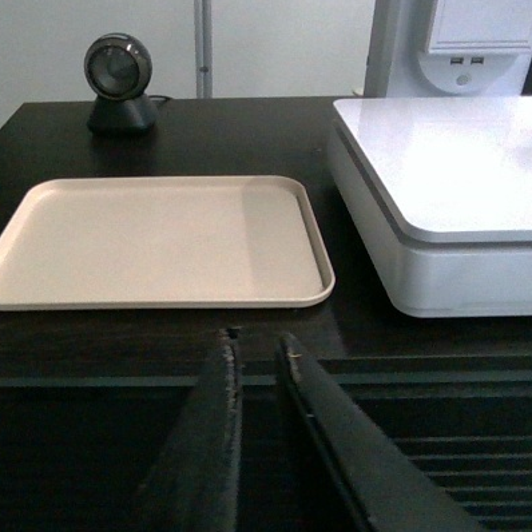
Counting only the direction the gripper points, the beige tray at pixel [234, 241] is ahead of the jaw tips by 35.7 centimetres.
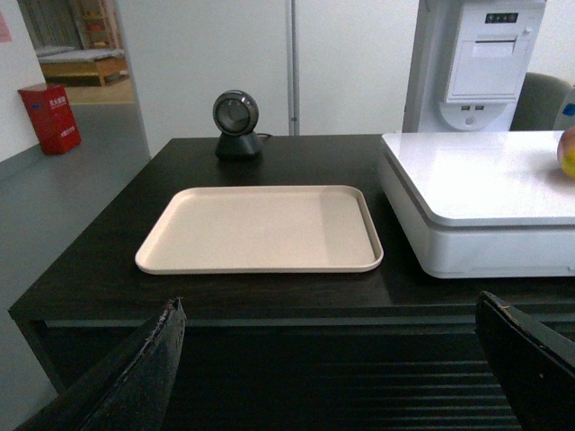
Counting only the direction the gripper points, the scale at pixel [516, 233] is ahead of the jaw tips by 22.8 centimetres.
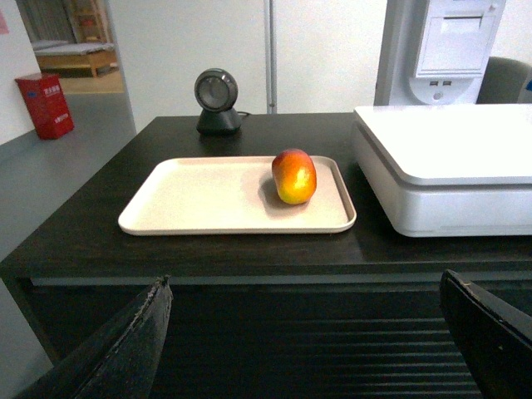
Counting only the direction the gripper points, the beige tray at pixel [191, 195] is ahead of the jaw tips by 36.0 centimetres.
